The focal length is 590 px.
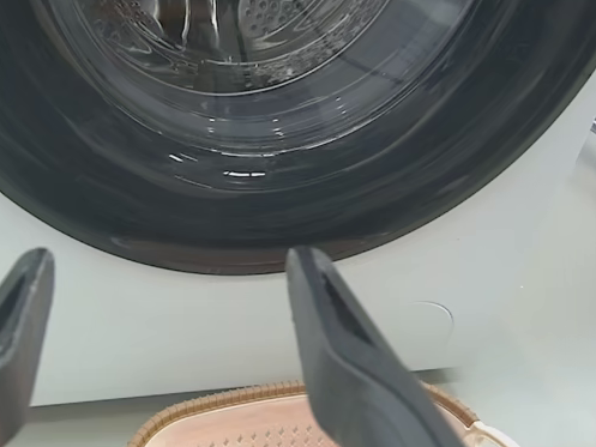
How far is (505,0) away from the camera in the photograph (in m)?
0.449

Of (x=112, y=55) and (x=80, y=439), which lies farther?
(x=80, y=439)

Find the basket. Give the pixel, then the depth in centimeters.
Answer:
(242, 442), 49.9 centimeters

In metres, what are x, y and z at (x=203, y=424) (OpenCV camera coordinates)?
(-0.076, 0.167, 0.468)

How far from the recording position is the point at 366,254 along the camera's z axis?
0.551 metres

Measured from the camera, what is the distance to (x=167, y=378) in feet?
1.896

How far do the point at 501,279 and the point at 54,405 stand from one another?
1.597 feet

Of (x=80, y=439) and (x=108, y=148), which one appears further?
(x=80, y=439)

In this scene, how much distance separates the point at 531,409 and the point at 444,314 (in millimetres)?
242

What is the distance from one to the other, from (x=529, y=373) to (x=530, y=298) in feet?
0.561

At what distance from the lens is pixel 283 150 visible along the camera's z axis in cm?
46.4

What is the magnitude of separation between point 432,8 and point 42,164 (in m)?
0.308

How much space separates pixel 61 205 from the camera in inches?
15.81

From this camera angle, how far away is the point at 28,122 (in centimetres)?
36.6

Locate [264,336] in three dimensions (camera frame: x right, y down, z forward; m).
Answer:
(-0.033, 0.113, 0.579)

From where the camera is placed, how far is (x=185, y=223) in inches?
17.41

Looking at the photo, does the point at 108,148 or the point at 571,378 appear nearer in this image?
the point at 108,148

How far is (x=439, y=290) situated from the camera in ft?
2.005
